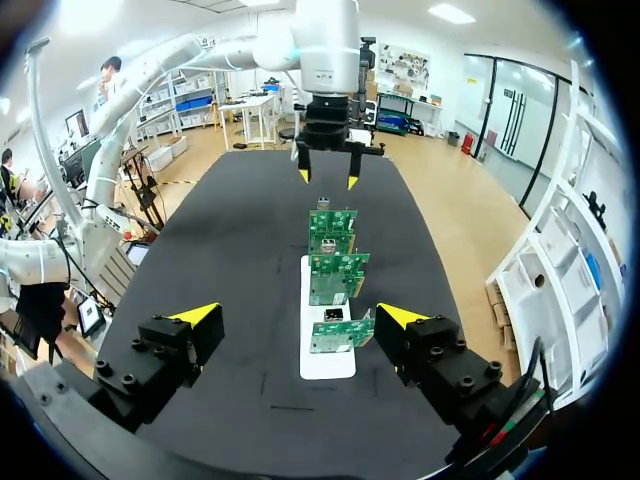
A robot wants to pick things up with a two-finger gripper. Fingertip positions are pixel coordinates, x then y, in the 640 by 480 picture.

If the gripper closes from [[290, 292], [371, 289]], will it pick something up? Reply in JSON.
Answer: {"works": false, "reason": "misses"}

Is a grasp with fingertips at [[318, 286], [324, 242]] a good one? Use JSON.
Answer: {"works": true}

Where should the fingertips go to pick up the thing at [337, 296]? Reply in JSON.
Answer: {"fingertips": [[300, 266], [373, 266]]}

